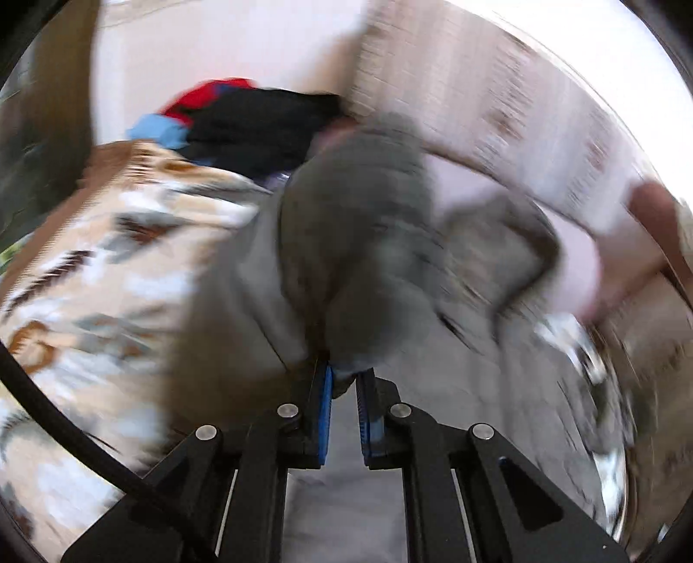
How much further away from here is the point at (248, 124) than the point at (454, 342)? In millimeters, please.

106

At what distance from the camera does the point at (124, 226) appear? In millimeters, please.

327

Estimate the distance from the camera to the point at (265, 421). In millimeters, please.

65

